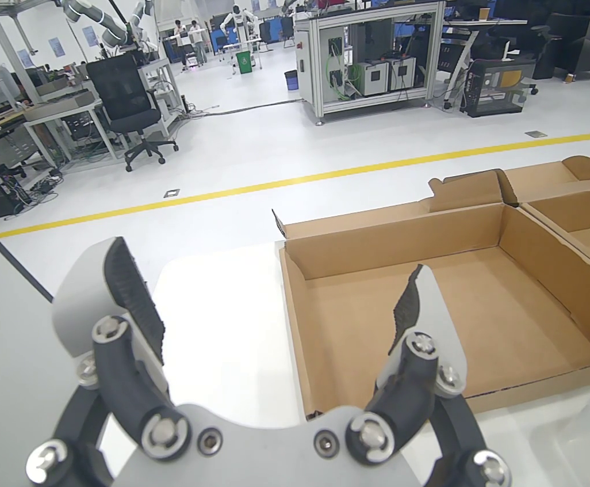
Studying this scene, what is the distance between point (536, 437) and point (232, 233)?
5.345 feet

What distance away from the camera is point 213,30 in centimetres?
574.9

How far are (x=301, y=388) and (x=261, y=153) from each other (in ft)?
8.418

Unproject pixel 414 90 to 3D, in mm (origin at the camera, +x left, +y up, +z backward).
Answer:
(-1247, 1596, -2964)

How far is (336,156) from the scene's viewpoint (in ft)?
7.728

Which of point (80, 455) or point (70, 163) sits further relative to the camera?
point (70, 163)

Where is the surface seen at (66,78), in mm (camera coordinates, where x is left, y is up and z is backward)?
(2967, 2171, -3204)

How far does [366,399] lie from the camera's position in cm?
27.3

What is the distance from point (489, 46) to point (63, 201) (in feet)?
14.468

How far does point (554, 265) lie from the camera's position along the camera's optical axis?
33.2 centimetres

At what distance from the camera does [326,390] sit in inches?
9.94

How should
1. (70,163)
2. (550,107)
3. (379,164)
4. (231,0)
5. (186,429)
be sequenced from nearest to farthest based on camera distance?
(186,429), (379,164), (550,107), (70,163), (231,0)

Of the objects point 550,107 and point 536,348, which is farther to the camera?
point 550,107

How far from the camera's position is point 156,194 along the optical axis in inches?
89.43

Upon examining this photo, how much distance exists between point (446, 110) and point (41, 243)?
12.790 ft

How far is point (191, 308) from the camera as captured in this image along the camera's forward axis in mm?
392

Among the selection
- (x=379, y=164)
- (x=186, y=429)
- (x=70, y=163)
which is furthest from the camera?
(x=70, y=163)

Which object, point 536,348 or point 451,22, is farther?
point 451,22

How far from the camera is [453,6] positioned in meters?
2.579

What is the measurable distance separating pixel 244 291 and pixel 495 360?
1.025ft

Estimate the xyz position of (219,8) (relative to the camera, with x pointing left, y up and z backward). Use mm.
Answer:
(1577, 4957, -5569)

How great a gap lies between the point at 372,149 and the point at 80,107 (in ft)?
9.810

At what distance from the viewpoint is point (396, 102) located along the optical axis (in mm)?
3184
